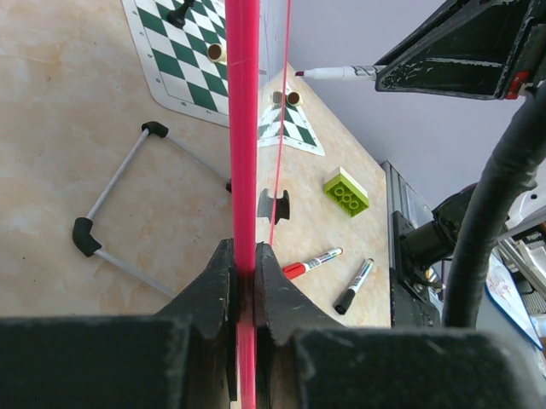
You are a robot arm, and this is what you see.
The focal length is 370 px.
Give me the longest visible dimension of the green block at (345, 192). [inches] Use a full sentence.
In the real world, the longest dimension of the green block at (345, 192) is about 2.9 in.

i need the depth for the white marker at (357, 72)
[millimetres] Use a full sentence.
The distance between the lens and the white marker at (357, 72) is 271 mm.

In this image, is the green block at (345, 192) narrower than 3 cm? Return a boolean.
False

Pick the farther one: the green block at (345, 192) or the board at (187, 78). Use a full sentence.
Of the green block at (345, 192) and the board at (187, 78), the one sitting further away is the green block.

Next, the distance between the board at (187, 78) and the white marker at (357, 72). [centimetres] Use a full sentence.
The distance of the board at (187, 78) from the white marker at (357, 72) is about 22.9 cm.

